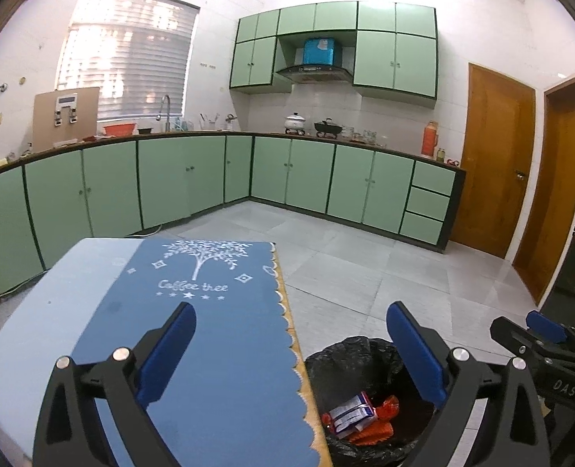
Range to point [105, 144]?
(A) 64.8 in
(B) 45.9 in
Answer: B
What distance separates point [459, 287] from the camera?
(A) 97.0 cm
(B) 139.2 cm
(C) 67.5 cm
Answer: B
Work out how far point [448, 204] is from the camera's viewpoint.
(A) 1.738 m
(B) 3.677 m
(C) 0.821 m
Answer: A
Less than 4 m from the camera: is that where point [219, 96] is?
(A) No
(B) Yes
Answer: B
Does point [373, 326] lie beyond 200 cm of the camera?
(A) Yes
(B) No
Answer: B
